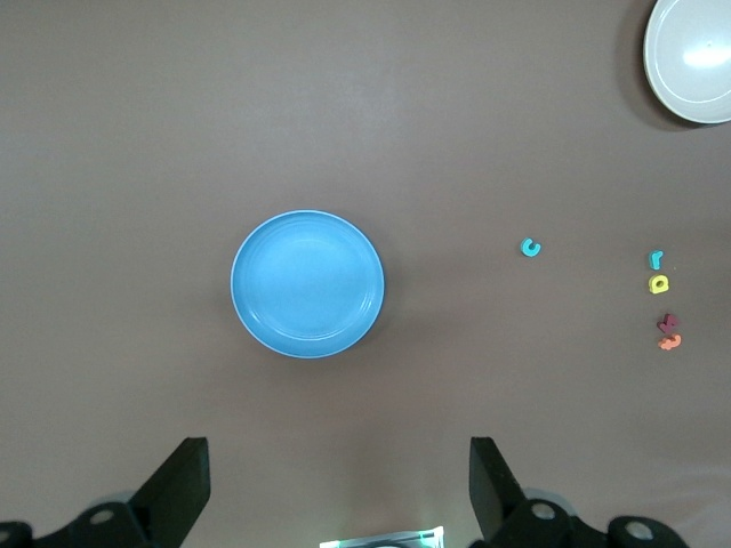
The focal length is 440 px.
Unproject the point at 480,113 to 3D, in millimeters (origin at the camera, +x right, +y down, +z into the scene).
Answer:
(142, -212, 564)

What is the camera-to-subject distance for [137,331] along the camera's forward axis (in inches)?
23.69

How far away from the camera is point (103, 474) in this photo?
2.122 ft

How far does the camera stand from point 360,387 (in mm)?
640

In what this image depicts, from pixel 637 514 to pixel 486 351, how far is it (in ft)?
1.318

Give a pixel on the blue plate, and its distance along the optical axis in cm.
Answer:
(306, 284), 59.8 cm

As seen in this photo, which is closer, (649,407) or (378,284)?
(378,284)

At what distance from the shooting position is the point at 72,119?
0.536m

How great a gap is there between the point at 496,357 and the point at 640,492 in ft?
1.154

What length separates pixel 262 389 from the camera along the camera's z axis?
632 mm

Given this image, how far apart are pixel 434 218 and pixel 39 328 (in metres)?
0.553

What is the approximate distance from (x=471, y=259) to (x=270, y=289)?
0.276 metres

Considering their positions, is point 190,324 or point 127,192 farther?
point 190,324

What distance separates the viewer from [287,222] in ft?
1.881

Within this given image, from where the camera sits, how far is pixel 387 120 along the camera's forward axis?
1.835 ft

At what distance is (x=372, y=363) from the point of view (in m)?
0.633

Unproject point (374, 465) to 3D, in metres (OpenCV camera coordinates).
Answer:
(0.008, 0.283, 0.670)

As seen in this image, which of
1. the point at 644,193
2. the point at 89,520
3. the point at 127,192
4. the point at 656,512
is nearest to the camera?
the point at 89,520
